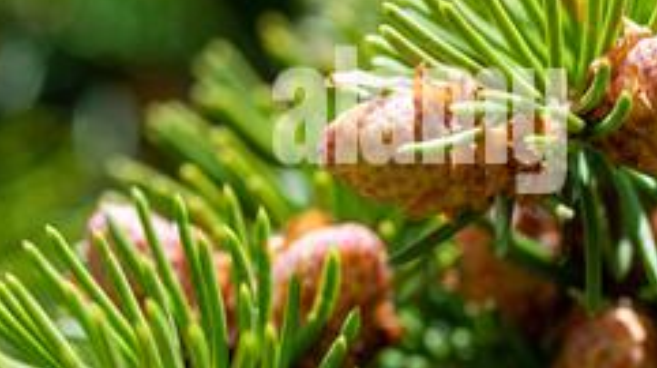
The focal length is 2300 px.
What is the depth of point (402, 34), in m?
0.154
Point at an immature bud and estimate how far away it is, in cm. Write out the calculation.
Location: (421, 173)
Edges: (323, 137), (522, 167)
Size in the image = √((522 − 323)² + (167 − 137)²) = 201 px
Physical size ≈ 1.3 cm
Depth = focal length × physical size / size in the image = 2300 × 1.3 / 201 = 14.9 cm
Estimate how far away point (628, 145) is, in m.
0.155
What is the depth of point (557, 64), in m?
0.155
